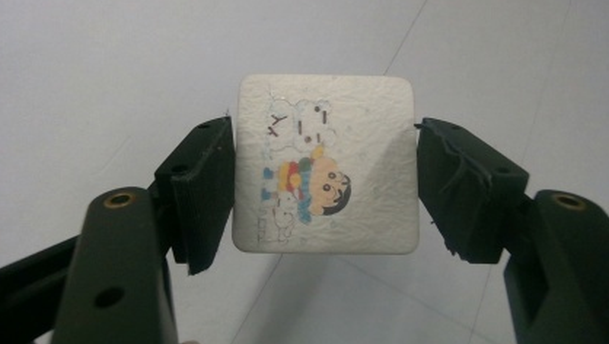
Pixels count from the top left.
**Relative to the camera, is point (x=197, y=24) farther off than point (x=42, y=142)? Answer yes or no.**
yes

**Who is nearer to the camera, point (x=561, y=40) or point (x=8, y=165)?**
point (x=8, y=165)

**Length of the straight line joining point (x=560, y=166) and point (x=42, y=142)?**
11.7 in

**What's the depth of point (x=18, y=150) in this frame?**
7.2 in

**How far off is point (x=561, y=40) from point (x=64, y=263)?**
11.4 in

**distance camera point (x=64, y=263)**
2.7 in

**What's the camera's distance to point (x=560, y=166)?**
6.8 in

